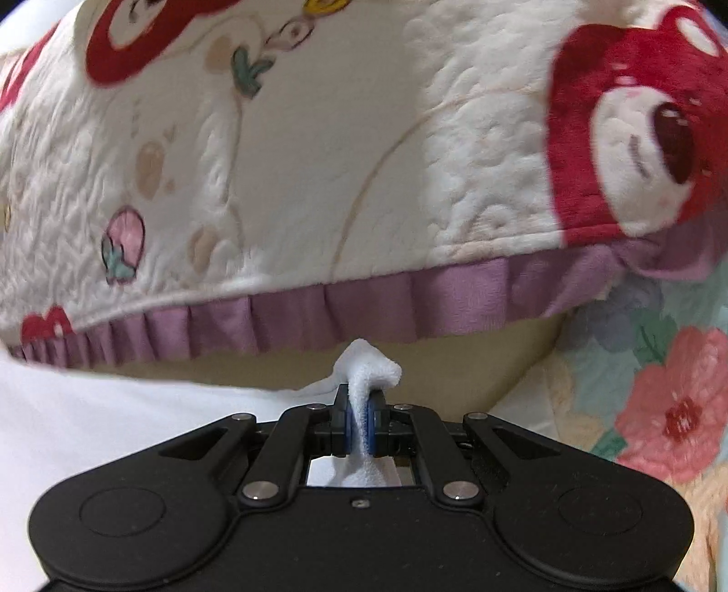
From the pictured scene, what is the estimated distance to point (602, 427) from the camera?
0.23 m

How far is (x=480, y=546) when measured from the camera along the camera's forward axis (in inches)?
1.58

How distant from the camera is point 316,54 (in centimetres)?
17.8

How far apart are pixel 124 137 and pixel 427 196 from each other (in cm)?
26.5

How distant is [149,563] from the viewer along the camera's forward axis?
0.108 feet

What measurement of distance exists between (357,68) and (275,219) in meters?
0.12

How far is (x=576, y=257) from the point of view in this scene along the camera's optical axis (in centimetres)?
17.4

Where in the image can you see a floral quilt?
(659, 401)

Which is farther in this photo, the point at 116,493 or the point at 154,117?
the point at 154,117

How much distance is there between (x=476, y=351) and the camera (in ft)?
0.88

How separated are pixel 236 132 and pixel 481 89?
166mm

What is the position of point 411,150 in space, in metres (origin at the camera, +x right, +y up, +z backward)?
(0.031, 0.101, -0.189)

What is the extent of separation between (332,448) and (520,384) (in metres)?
0.21

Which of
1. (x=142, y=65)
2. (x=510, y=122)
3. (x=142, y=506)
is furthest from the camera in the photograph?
(x=142, y=65)

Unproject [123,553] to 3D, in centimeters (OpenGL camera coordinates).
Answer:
(-3.6, -3.7, -3.3)

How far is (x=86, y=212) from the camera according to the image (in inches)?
9.75

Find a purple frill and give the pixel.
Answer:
(364, 313)

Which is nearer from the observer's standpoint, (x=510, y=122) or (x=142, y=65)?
(x=510, y=122)

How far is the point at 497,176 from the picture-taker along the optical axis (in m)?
0.17
